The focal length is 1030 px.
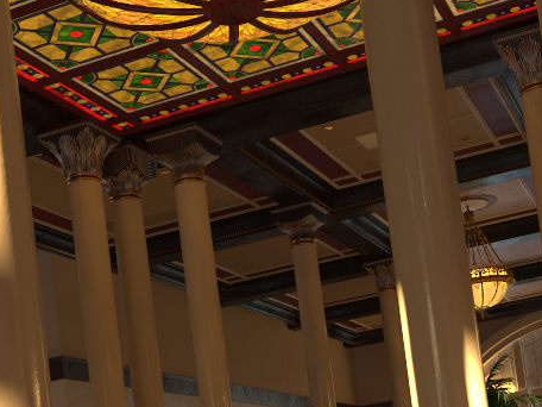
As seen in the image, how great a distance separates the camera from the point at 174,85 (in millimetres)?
11673

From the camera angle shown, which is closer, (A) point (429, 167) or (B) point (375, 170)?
(A) point (429, 167)

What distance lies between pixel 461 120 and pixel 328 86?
2.51 meters

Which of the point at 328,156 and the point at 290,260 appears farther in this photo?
the point at 290,260

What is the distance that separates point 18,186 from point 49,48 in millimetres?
9195

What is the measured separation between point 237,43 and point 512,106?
4100 mm

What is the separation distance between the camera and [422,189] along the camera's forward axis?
15.9 ft

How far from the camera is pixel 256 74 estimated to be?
11.7m

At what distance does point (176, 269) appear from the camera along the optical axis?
1865 cm

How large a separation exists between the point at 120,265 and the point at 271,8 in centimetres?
406

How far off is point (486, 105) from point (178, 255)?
5.85 meters

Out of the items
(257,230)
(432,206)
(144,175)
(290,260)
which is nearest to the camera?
(432,206)

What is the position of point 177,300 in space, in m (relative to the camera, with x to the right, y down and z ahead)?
(-1.72, 1.76, 19.27)

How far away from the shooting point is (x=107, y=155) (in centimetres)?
1230

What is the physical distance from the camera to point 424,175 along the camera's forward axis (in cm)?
485

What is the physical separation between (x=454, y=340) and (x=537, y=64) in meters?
6.54

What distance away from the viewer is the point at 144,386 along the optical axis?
1160 centimetres

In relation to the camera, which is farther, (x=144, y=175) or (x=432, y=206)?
(x=144, y=175)

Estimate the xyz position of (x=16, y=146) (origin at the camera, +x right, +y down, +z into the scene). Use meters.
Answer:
(-0.40, -0.08, 1.71)

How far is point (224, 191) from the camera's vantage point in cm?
1516

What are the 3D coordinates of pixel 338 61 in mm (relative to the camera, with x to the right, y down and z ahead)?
(681, -1445, 11451)

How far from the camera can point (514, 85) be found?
39.2 feet

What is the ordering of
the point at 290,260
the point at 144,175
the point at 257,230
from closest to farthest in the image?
the point at 144,175 < the point at 257,230 < the point at 290,260
